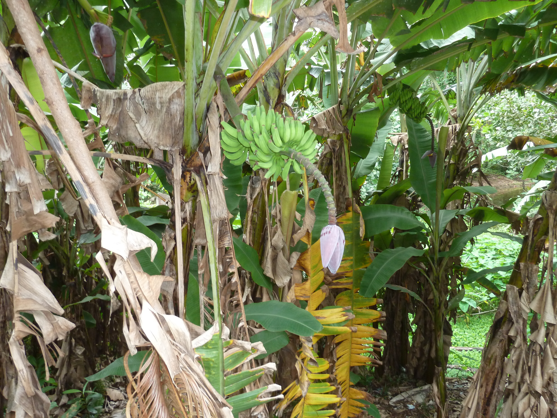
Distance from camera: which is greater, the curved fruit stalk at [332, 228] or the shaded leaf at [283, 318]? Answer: the shaded leaf
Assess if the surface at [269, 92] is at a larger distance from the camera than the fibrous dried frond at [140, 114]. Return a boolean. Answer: true
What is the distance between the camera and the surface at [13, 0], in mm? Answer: approx. 1534 millimeters
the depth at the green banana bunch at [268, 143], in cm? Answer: approx. 196.9 centimeters
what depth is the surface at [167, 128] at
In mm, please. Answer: approx. 1926 millimeters
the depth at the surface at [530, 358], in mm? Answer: approx. 3030 millimeters
